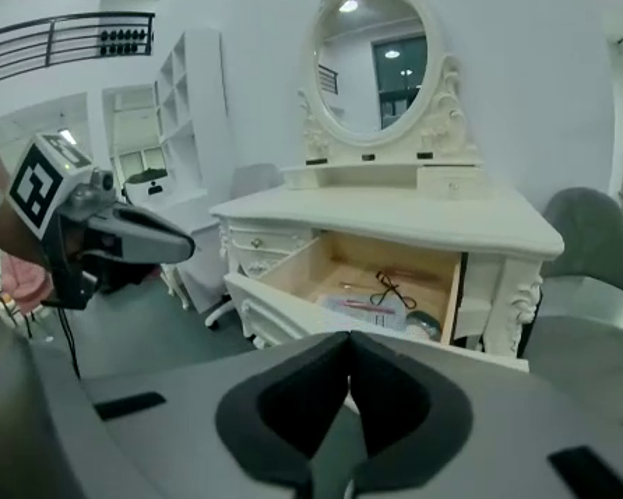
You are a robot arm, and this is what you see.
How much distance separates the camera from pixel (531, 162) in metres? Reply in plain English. The depth of pixel (531, 162) is 0.387 metres.
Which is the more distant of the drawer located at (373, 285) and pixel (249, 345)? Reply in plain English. When the drawer located at (373, 285) and pixel (249, 345) are compared by camera distance, the farther is pixel (249, 345).
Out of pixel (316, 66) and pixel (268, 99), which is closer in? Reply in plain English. In this photo, of pixel (316, 66) and pixel (268, 99), the one closer to the camera is pixel (316, 66).
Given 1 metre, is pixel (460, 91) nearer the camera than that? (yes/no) yes
